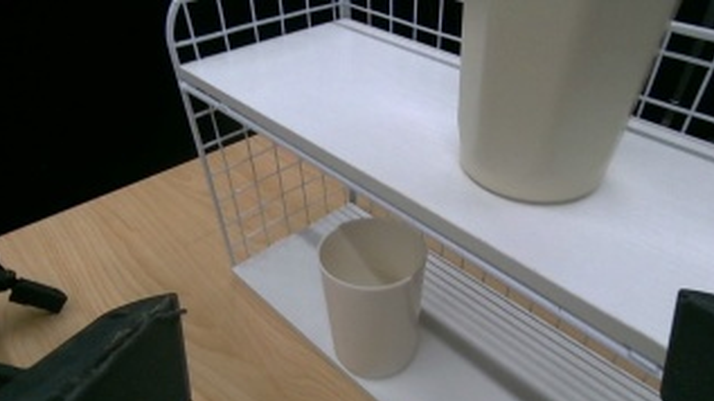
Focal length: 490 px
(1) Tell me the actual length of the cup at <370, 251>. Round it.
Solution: Somewhere around 5 inches.
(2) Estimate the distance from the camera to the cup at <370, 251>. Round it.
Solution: It's 14 inches away.
